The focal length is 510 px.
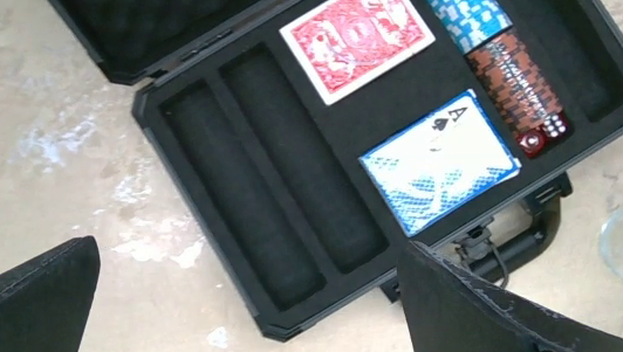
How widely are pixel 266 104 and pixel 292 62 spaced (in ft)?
0.131

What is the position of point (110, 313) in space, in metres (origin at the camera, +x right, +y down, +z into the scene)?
(-0.165, 0.113, 0.402)

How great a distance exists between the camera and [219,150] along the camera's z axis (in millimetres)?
381

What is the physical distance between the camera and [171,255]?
407mm

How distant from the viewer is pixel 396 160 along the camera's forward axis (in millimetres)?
355

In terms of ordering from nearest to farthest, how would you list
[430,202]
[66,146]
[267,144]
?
1. [430,202]
2. [267,144]
3. [66,146]

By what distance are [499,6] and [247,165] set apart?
8.36 inches

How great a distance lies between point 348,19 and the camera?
1.174ft

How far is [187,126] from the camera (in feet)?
1.250

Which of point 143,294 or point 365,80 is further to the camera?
point 143,294

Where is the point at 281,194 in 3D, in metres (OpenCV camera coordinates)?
(-0.022, 0.013, 0.359)

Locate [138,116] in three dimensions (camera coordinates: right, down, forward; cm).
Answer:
(-12.6, -4.3, 35.7)

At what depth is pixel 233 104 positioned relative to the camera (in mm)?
360

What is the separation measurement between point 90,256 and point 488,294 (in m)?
0.103

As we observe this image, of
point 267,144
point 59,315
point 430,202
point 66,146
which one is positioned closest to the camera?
point 59,315

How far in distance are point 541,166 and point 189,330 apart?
29.6 centimetres

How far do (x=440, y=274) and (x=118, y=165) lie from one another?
0.347 m

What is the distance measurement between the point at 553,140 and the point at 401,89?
0.117 metres

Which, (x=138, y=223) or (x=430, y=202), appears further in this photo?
(x=138, y=223)

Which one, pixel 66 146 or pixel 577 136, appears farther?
pixel 66 146

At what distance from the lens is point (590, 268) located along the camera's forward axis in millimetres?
425

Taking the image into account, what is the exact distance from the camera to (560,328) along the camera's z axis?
0.284 ft

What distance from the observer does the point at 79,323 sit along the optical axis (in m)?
0.129
